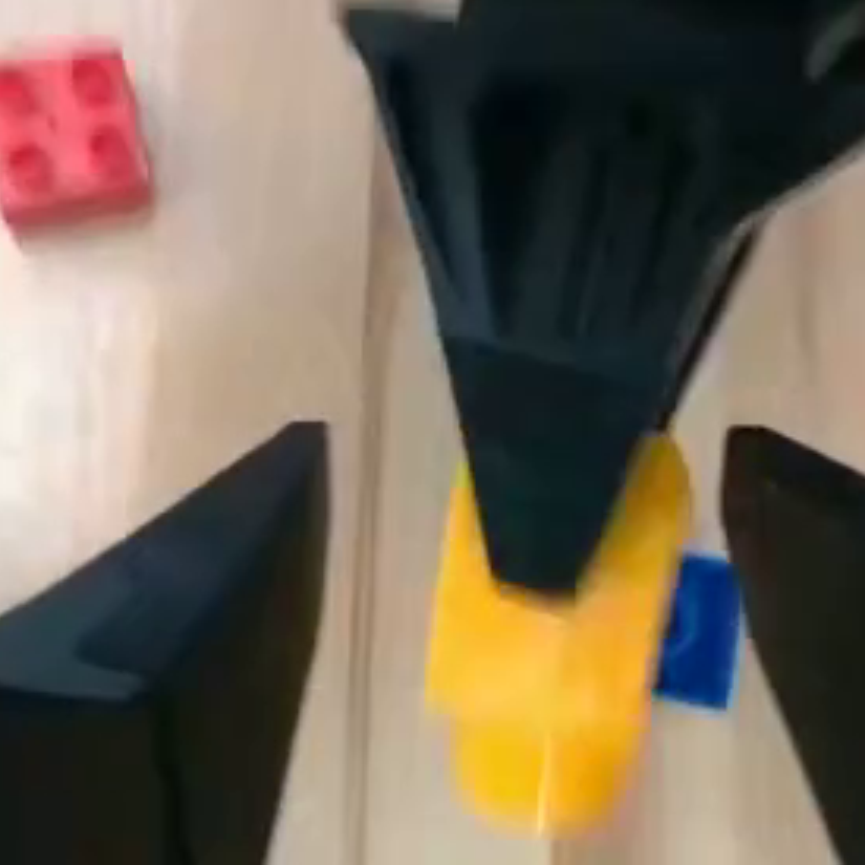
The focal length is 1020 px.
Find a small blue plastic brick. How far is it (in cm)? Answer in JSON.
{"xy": [699, 640], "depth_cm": 22.1}
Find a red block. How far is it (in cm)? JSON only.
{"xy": [58, 105], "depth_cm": 20.8}
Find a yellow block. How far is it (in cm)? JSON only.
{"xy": [539, 665], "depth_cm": 13.7}
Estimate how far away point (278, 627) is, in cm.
8.4
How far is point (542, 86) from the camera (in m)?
0.112
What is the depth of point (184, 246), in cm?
22.9
